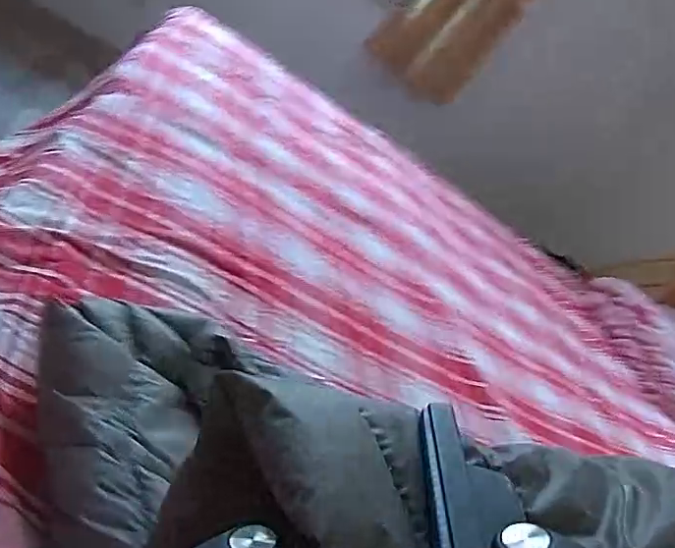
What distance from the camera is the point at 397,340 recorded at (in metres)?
0.809

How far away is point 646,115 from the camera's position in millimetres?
2534

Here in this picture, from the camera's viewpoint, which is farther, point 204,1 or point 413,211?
point 204,1

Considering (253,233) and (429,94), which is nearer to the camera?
(253,233)

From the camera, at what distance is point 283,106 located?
4.304 ft

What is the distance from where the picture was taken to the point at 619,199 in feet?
8.843

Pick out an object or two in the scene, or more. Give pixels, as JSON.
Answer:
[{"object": "grey quilted puffer jacket", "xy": [140, 414]}]

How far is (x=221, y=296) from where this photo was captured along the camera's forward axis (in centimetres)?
62.3

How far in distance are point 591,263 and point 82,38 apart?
8.131ft

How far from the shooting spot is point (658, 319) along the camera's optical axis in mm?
1650

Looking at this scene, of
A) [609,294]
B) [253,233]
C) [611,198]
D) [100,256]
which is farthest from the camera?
[611,198]

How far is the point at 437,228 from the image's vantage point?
4.524 feet

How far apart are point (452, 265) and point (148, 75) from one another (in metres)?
0.706

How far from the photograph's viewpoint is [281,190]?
3.082 ft

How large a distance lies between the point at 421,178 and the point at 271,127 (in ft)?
2.113

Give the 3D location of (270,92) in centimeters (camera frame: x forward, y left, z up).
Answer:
(133.5, 15.5, 41.1)

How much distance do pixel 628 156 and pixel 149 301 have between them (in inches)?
106.64

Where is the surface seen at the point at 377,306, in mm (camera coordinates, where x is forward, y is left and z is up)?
(853, -57, -46)
